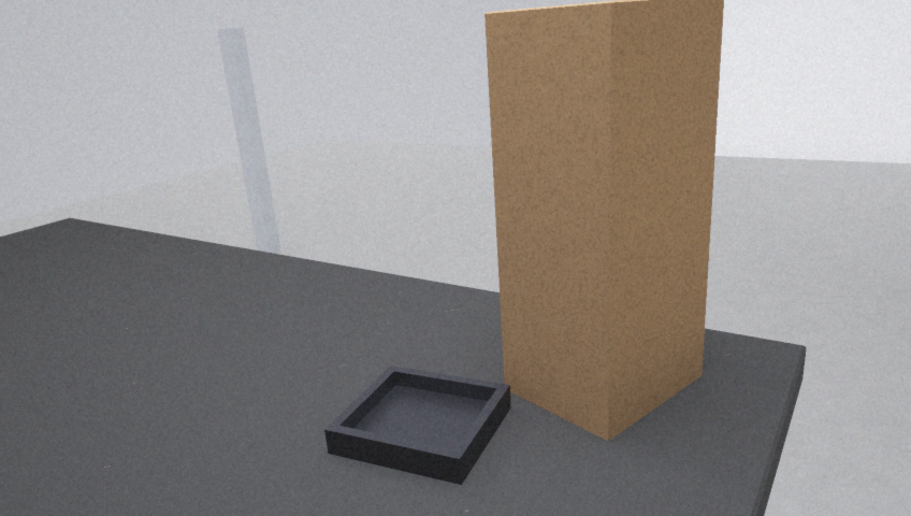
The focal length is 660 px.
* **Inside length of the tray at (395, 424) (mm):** 73
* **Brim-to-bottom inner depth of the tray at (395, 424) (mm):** 10
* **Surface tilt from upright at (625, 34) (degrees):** 0
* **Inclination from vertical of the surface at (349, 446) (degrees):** 0
